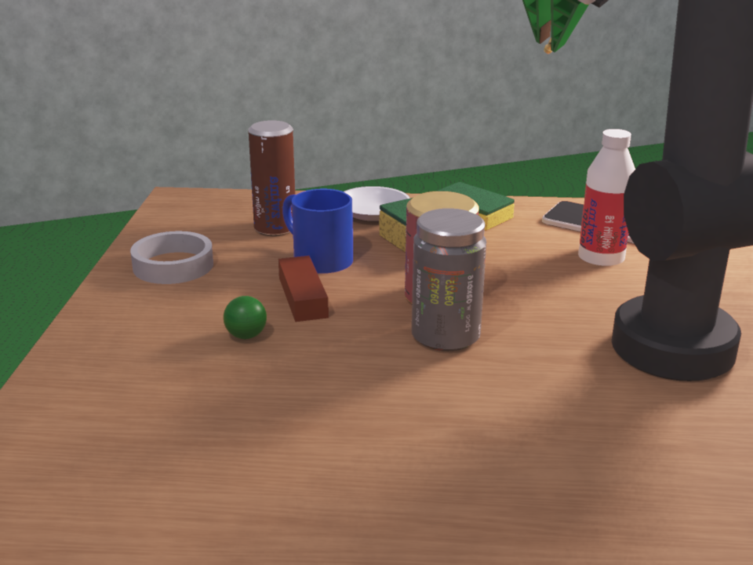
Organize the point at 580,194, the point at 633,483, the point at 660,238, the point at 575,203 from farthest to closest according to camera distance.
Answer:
the point at 580,194 → the point at 575,203 → the point at 660,238 → the point at 633,483

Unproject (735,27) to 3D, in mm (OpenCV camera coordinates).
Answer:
(288, -205, 742)

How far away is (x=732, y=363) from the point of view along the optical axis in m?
0.87

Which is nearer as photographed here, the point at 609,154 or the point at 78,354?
the point at 78,354

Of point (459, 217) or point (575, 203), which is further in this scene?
point (575, 203)

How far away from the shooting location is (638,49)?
13.031 ft

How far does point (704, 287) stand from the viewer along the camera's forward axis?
2.743ft

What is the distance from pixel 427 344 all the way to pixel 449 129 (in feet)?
9.87

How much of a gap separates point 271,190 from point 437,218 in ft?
1.00

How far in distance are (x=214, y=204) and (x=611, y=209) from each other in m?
0.52

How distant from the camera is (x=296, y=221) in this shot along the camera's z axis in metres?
1.04

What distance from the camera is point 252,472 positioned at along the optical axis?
733 millimetres

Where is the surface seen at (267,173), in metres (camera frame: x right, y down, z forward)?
(-0.129, -0.129, 1.103)

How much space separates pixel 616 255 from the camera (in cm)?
107.1

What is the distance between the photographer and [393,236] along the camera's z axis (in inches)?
43.94

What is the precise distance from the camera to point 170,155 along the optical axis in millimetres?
3447

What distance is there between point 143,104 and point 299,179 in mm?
671
